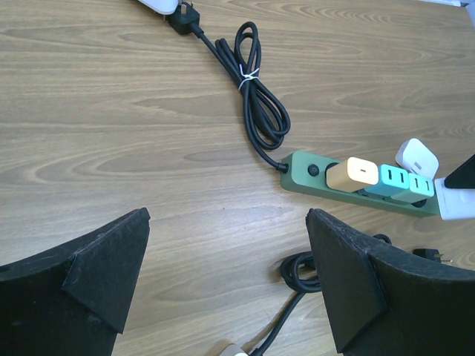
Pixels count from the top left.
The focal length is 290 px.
(1) Which side of the green power strip @ <297, 179> needs a block so the white charger @ <414, 157> can't slide sideways into it, right or left, from the camera's view?
A. right
B. left
Solution: A
(2) Which side of the white charger @ <414, 157> is its far side from the gripper, right or left, as the camera sees it?
A. left
B. right
Solution: B
